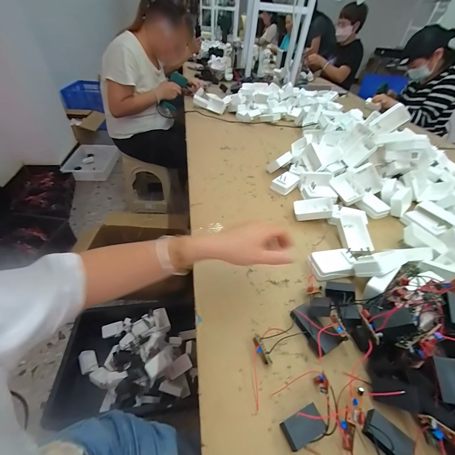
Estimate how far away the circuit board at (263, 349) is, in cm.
33.8
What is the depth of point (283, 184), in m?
0.643
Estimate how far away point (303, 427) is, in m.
0.264
